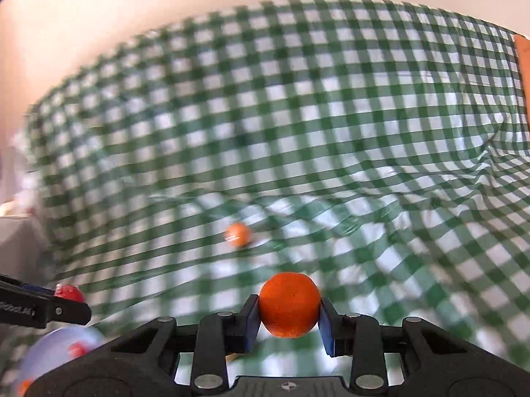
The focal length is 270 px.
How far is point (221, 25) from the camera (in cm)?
44.4
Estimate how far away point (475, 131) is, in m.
0.542
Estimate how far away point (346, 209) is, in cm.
42.8
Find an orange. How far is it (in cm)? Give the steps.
Pixel: (289, 302)
Edges: (286, 337), (291, 272)
Apparent span = √((291 − 286)² + (337 − 272)²) = 65 px
True span ≈ 3.2 cm
Distance from the camera = focal length × true span ÷ apparent span = 270 × 3.2 ÷ 65 = 13.3 cm
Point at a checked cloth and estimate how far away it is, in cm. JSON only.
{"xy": [364, 134], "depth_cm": 55.1}
